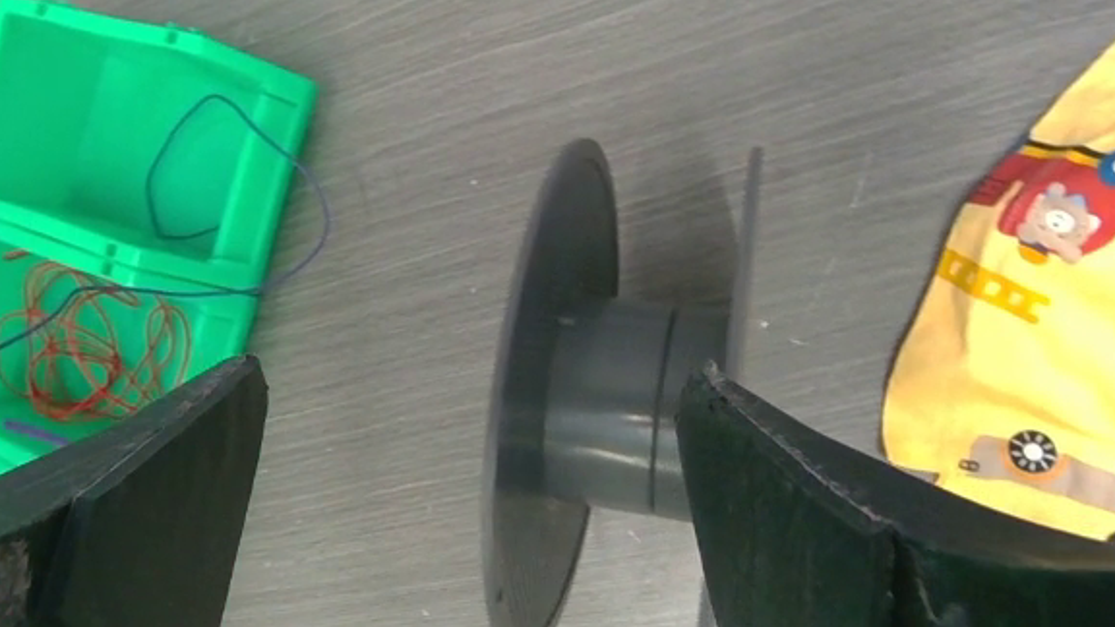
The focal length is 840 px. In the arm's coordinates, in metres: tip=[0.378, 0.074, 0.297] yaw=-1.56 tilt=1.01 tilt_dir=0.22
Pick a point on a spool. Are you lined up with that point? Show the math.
Spool: pixel (604, 351)
Where the gripper would land, going straight down: (607, 377)
Gap right in the picture ≈ -0.001 m
Gap up in the picture ≈ 0.009 m
Picture right, in the arm's axes = (cos(yaw), sin(yaw)) = (cos(-1.56), sin(-1.56)) = (0.011, -1.000)
Picture up, in the arm's axes = (-sin(yaw), cos(yaw)) = (1.000, 0.011)
Move = gap right * picture right + gap up * picture up = -0.001 * (0.011, -1.000) + 0.009 * (1.000, 0.011) = (0.009, 0.001) m
Goal = tip + move = (0.378, 0.074) + (0.009, 0.001) = (0.387, 0.075) m
Distance to move = sqrt(0.009^2 + 0.001^2) = 0.009 m
Lined up (within 0.02 m)? 0.009 < 0.02, so yes
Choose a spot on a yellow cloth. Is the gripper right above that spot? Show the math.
Yellow cloth: pixel (1100, 386)
Where the gripper would land, going straight down: (607, 377)
Gap right in the picture ≈ 0.181 m
Gap up in the picture ≈ -0.004 m
Picture right, in the arm's axes = (cos(yaw), sin(yaw)) = (cos(-1.56), sin(-1.56)) = (0.011, -1.000)
Picture up, in the arm's axes = (-sin(yaw), cos(yaw)) = (1.000, 0.011)
Move = gap right * picture right + gap up * picture up = 0.181 * (0.011, -1.000) + (-0.004) * (1.000, 0.011) = (-0.002, -0.181) m
Goal = tip + move = (0.378, 0.074) + (-0.002, -0.181) = (0.376, -0.107) m
Distance to move = sqrt((-0.002)^2 + (-0.181)^2) = 0.181 m
Lined up (within 0.02 m)? 0.181 >= 0.02, so no
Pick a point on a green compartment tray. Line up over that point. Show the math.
Green compartment tray: pixel (153, 188)
Where the gripper would land, going straight down: (607, 377)
Gap right in the picture ≈ -0.300 m
Gap up in the picture ≈ 0.112 m
Picture right, in the arm's axes = (cos(yaw), sin(yaw)) = (cos(-1.56), sin(-1.56)) = (0.011, -1.000)
Picture up, in the arm's axes = (-sin(yaw), cos(yaw)) = (1.000, 0.011)
Move = gap right * picture right + gap up * picture up = -0.300 * (0.011, -1.000) + 0.112 * (1.000, 0.011) = (0.109, 0.301) m
Goal = tip + move = (0.378, 0.074) + (0.109, 0.301) = (0.487, 0.375) m
Distance to move = sqrt(0.109^2 + 0.301^2) = 0.320 m
Lined up already (within 0.02 m)? 0.320 >= 0.02, so no
